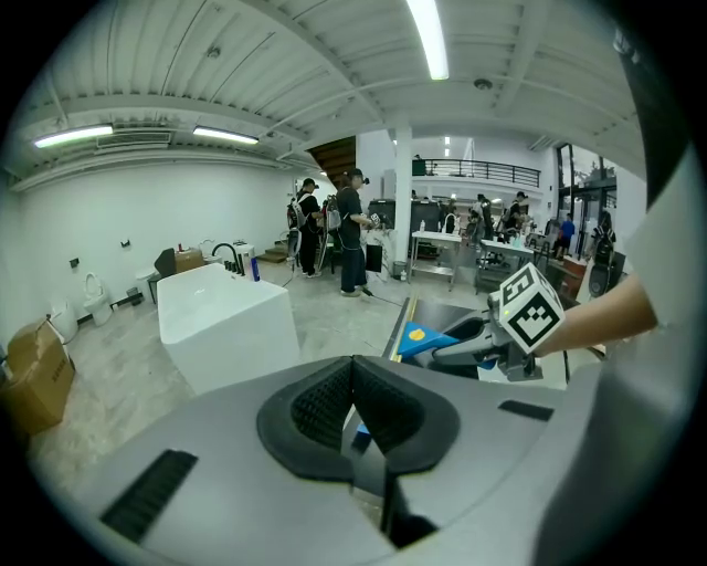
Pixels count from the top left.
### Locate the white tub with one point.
220,322

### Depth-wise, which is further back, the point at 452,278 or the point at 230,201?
the point at 230,201

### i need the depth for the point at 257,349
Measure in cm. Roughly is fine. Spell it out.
ninety-one centimetres

